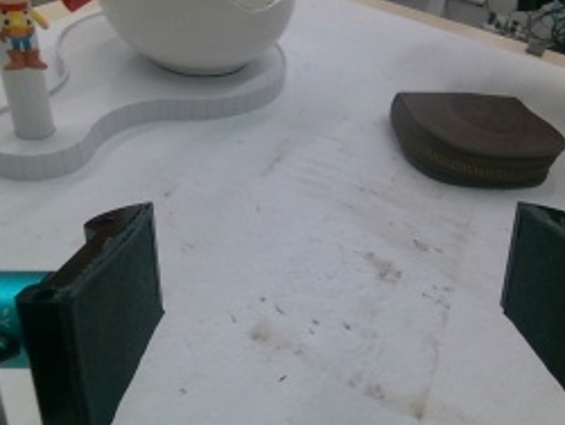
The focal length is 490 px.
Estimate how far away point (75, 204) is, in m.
0.25
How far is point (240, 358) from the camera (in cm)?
19.5
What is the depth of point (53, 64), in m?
0.33
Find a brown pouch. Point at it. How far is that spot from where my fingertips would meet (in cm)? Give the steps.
Where the fingertips would meet: at (331, 261), depth ≈ 11.4 cm
Brown pouch: at (477, 143), depth ≈ 30.3 cm
Ahead = object depth − fingertip depth = 30.3 − 11.4 = 18.9 cm
Right of the fingertips ≈ 10.7 cm
Down from the fingertips ≈ -6.0 cm
Straight-line distance = √(ahead² + right² + down²) = √(18.9² + 10.7² + (-6.0)²) = 22.5 cm
